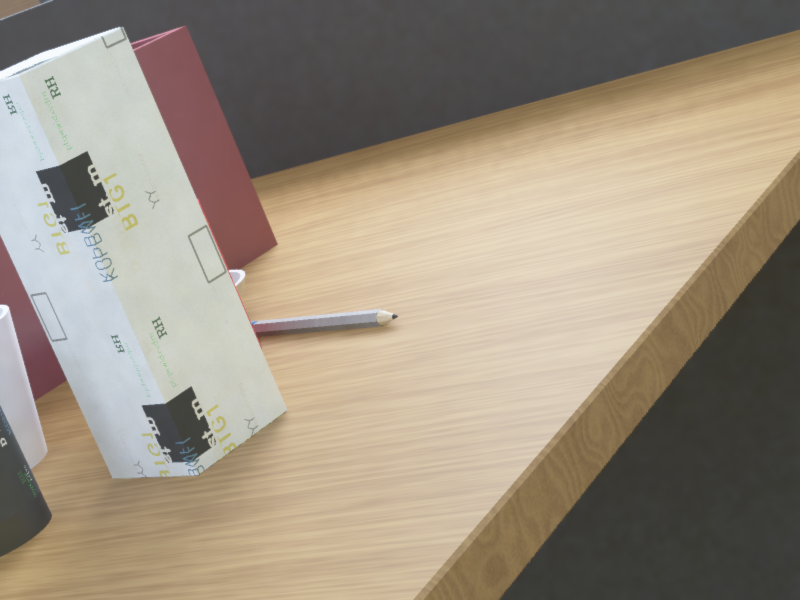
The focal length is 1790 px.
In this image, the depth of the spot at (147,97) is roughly 86.1 centimeters.
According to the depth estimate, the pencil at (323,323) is 101.7 centimeters from the camera.
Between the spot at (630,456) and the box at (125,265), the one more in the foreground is the box at (125,265).
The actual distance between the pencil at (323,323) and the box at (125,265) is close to 19.6 centimeters.
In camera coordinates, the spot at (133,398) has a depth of 86.7 centimeters.
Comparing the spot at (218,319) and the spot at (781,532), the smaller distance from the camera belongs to the spot at (218,319).
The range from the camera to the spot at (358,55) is 150.6 centimeters.
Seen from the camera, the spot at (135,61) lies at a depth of 85.8 centimeters.
